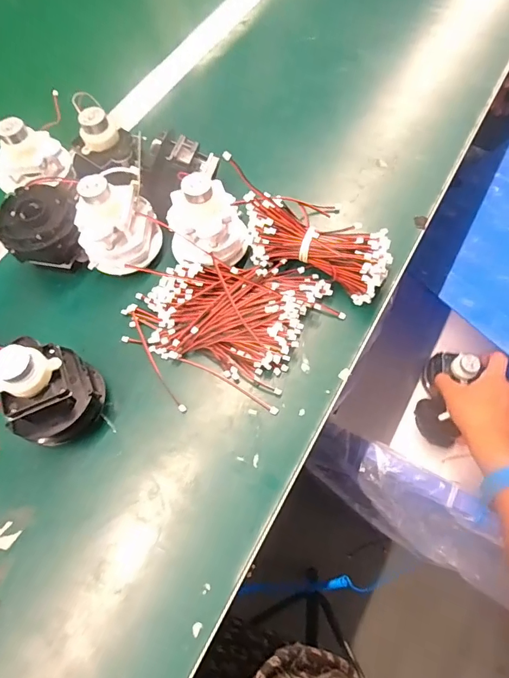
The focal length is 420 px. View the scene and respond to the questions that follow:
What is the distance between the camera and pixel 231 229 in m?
0.366

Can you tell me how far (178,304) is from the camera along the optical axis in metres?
0.350

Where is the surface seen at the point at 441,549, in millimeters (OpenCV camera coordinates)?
(213, 239, 479)

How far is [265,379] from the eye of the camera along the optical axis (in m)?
0.347

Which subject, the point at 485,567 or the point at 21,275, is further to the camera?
the point at 485,567

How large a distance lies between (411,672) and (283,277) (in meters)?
0.869

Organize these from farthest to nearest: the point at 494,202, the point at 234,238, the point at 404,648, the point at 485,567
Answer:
the point at 404,648 → the point at 494,202 → the point at 485,567 → the point at 234,238

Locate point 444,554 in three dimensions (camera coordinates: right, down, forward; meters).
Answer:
(0.215, 0.244, 0.477)

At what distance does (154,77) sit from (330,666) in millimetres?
689

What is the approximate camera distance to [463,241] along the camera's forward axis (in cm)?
59.4

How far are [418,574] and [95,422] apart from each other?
2.762 ft

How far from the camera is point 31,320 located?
378 mm

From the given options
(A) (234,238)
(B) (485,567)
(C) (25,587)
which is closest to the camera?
(C) (25,587)

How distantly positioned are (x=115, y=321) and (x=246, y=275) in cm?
12.4

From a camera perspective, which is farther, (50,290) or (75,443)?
(50,290)

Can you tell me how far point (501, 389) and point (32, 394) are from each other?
1.557 feet

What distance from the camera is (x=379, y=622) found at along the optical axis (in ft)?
2.832

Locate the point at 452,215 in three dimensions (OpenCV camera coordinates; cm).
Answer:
(28.8, -18.0, 61.3)

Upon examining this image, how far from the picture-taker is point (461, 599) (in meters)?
0.849

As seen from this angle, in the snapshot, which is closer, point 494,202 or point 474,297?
point 474,297

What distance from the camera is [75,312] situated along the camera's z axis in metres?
0.385

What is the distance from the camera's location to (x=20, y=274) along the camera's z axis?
0.398 m

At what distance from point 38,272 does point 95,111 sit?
0.503ft
